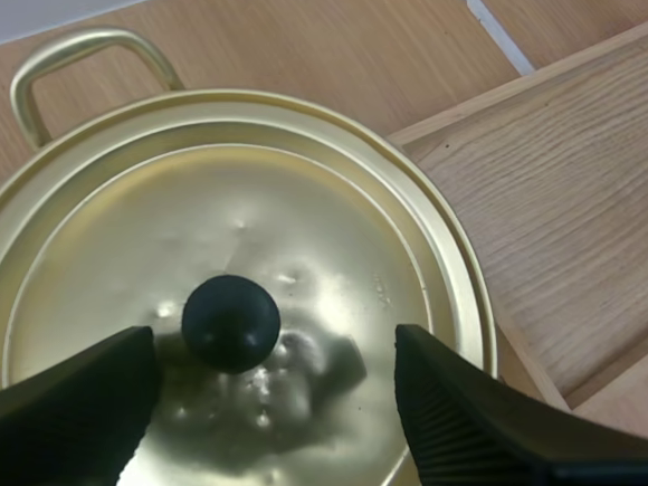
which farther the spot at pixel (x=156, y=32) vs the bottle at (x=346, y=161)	No bottle in this image
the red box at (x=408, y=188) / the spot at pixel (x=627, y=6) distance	Can't see any red box
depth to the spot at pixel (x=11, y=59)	227 millimeters
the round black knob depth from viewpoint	108 millimeters
